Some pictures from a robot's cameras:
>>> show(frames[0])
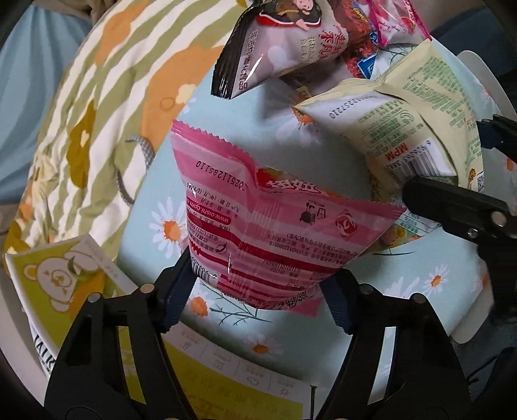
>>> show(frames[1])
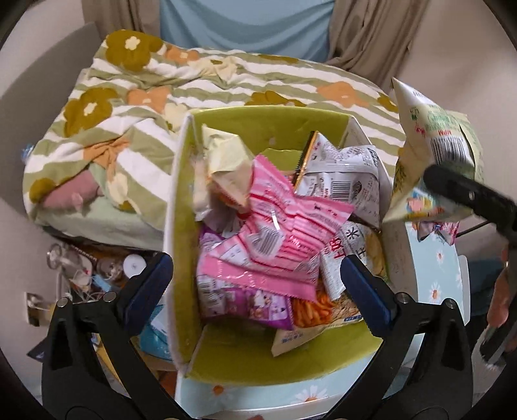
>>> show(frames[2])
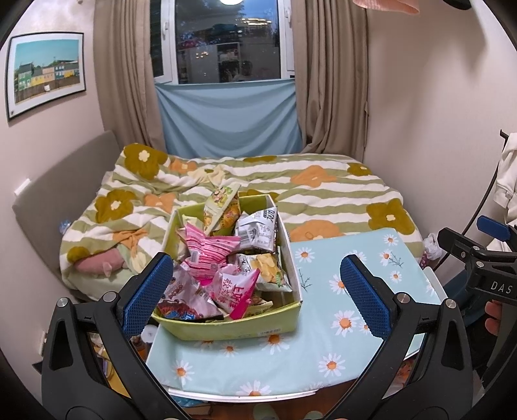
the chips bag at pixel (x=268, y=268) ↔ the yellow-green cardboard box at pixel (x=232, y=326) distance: 12.3 cm
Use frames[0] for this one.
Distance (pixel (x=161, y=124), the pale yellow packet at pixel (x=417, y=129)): 40.8 cm
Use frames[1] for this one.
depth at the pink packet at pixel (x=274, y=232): 15.4 cm
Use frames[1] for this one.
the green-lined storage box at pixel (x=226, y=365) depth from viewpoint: 13.7 cm
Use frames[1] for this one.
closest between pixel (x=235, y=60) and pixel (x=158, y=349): Pixel (x=158, y=349)
